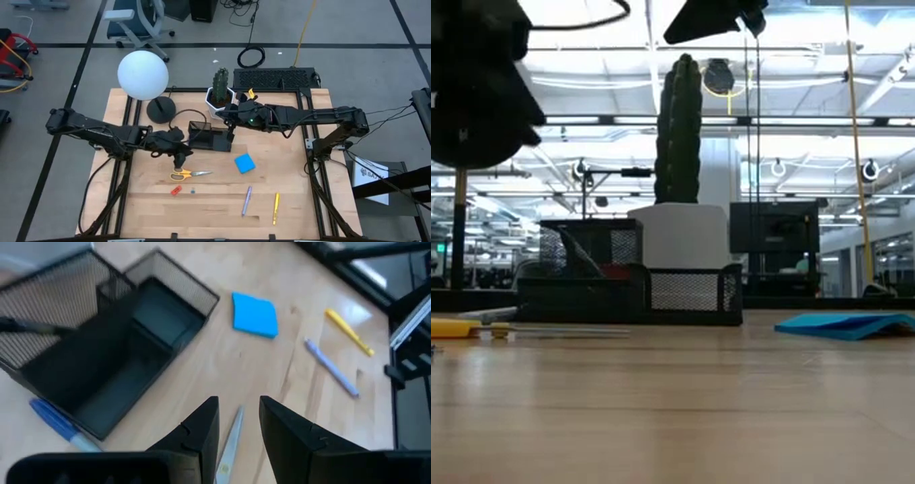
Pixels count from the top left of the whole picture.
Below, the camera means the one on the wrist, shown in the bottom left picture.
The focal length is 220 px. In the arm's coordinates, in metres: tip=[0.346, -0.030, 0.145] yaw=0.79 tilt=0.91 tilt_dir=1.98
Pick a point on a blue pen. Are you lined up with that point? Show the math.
Blue pen: pixel (60, 423)
Where the gripper would land if lowered vertically: (166, 441)
Error right in the image ~ -0.098 m
Error up in the image ~ 0.008 m
Image right, in the arm's axes = (cos(yaw), sin(yaw)) = (cos(0.79), sin(0.79)) = (0.704, 0.710)
Image up, in the arm's axes = (-sin(yaw), cos(yaw)) = (-0.710, 0.704)
Move = error right * image right + error up * image up = -0.098 * (0.704, 0.710) + 0.008 * (-0.710, 0.704) = (-0.075, -0.064) m
New position = tip + move = (0.346, -0.030) + (-0.075, -0.064) = (0.271, -0.094) m
Distance to move = sqrt((-0.075)**2 + (-0.064)**2) = 0.099 m
Lined up (within 0.02 m)? 0.099 >= 0.02, so no
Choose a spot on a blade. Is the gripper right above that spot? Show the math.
Blade: pixel (230, 442)
Where the gripper would land if lowered vertically: (166, 441)
Error right in the image ~ 0.073 m
Error up in the image ~ 0.002 m
Image right, in the arm's axes = (cos(yaw), sin(yaw)) = (cos(0.79), sin(0.79)) = (0.704, 0.710)
Image up, in the arm's axes = (-sin(yaw), cos(yaw)) = (-0.710, 0.704)
Move = error right * image right + error up * image up = 0.073 * (0.704, 0.710) + 0.002 * (-0.710, 0.704) = (0.050, 0.053) m
New position = tip + move = (0.346, -0.030) + (0.050, 0.053) = (0.396, 0.023) m
Distance to move = sqrt(0.050**2 + 0.053**2) = 0.073 m
Lined up (within 0.02 m)? 0.073 >= 0.02, so no
